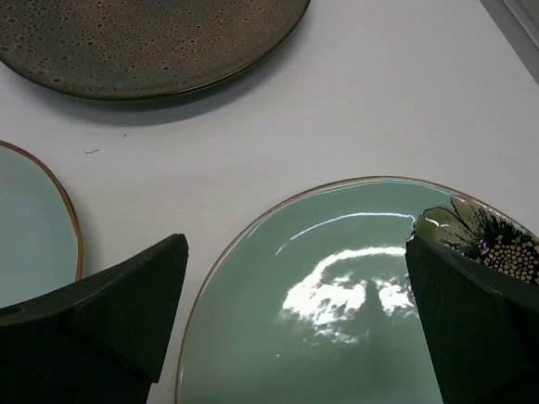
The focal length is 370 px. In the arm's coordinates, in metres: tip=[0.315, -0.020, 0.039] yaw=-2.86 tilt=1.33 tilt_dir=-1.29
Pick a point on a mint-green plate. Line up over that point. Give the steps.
Mint-green plate: at (303, 320)
Where the gripper would land: (300, 274)
Offset right in the image: about 0.002 m
Offset up in the image: about -0.023 m
Image right, in the arm's axes = (cos(yaw), sin(yaw)) = (cos(-2.86), sin(-2.86)) = (-0.961, -0.278)
Image up, in the arm's axes = (-sin(yaw), cos(yaw)) = (0.278, -0.961)
Move = offset right * image right + offset up * image up = 0.002 * (-0.961, -0.278) + (-0.023) * (0.278, -0.961) = (-0.008, 0.022) m
Target = tip + move = (0.315, -0.020) + (-0.008, 0.022) = (0.307, 0.002) m
Length of the move = sqrt((-0.008)^2 + 0.022^2) = 0.023 m
Already lined up (within 0.02 m)? 0.023 >= 0.02, so no
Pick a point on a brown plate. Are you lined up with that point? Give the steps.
Brown plate: at (102, 31)
Where the gripper would land: (300, 274)
Offset right in the image: about -0.144 m
Offset up in the image: about 0.179 m
Image right, in the arm's axes = (cos(yaw), sin(yaw)) = (cos(-2.86), sin(-2.86)) = (-0.961, -0.278)
Image up, in the arm's axes = (-sin(yaw), cos(yaw)) = (0.278, -0.961)
Move = offset right * image right + offset up * image up = -0.144 * (-0.961, -0.278) + 0.179 * (0.278, -0.961) = (0.188, -0.132) m
Target = tip + move = (0.315, -0.020) + (0.188, -0.132) = (0.503, -0.152) m
Length of the move = sqrt(0.188^2 + (-0.132)^2) = 0.230 m
Lined up (within 0.02 m)? 0.230 >= 0.02, so no
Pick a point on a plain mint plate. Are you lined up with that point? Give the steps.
Plain mint plate: at (40, 228)
Where the gripper would land: (300, 274)
Offset right in the image: about -0.144 m
Offset up in the image: about 0.026 m
Image right, in the arm's axes = (cos(yaw), sin(yaw)) = (cos(-2.86), sin(-2.86)) = (-0.961, -0.278)
Image up, in the arm's axes = (-sin(yaw), cos(yaw)) = (0.278, -0.961)
Move = offset right * image right + offset up * image up = -0.144 * (-0.961, -0.278) + 0.026 * (0.278, -0.961) = (0.146, 0.015) m
Target = tip + move = (0.315, -0.020) + (0.146, 0.015) = (0.461, -0.005) m
Length of the move = sqrt(0.146^2 + 0.015^2) = 0.147 m
Lined up (within 0.02 m)? 0.147 >= 0.02, so no
